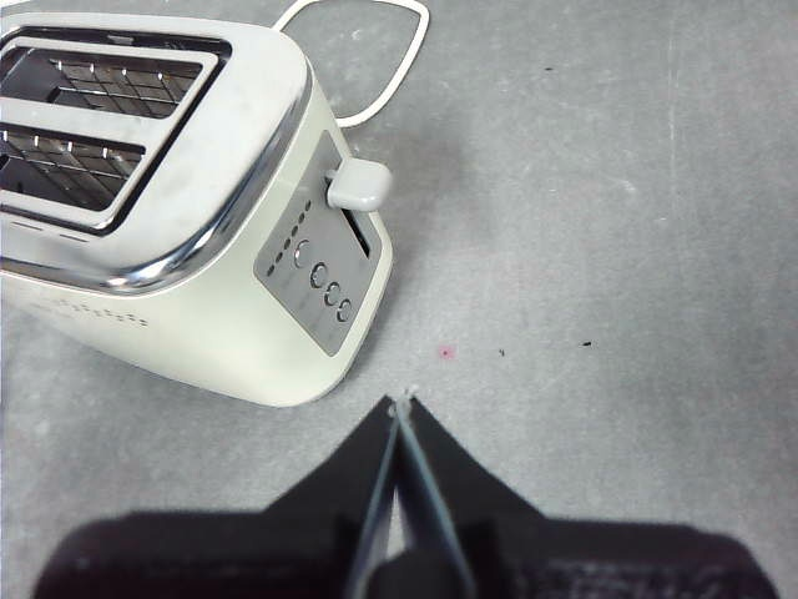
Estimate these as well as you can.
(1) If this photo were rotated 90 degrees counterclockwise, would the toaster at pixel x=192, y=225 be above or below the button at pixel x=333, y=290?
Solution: below
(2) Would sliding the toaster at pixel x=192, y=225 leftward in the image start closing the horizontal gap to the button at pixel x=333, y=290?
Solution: no
